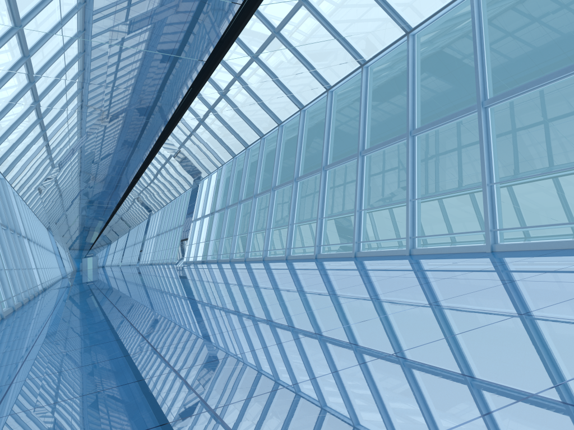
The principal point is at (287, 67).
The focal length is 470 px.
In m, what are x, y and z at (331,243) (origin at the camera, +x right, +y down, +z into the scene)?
(3.19, 12.62, 34.00)

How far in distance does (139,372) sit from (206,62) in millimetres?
5472

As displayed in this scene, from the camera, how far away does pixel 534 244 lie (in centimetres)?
631

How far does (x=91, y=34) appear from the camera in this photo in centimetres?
702

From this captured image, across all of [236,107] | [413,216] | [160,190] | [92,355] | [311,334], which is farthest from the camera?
[160,190]

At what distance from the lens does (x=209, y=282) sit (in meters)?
9.89

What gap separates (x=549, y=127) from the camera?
5225 cm

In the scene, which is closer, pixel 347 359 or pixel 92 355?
pixel 347 359

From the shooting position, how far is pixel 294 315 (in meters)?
4.33

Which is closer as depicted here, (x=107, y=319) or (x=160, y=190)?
(x=107, y=319)

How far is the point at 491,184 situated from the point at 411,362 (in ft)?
18.0

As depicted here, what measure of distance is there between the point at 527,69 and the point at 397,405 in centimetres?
5899

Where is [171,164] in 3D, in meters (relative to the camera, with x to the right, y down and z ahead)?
(-4.30, 3.61, 17.61)

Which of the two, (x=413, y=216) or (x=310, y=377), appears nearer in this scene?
(x=310, y=377)

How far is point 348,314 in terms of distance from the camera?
3938 millimetres

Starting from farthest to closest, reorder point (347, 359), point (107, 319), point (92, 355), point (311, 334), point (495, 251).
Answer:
point (495, 251), point (107, 319), point (92, 355), point (311, 334), point (347, 359)

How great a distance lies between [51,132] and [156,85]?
5063 millimetres

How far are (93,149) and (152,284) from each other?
4145 millimetres

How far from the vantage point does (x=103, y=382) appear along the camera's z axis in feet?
9.94

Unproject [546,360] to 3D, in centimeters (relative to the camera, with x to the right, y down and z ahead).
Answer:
(116, 132, 213)

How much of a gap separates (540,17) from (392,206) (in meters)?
31.9

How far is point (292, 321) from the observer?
13.4ft

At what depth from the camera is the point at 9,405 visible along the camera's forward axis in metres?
2.85
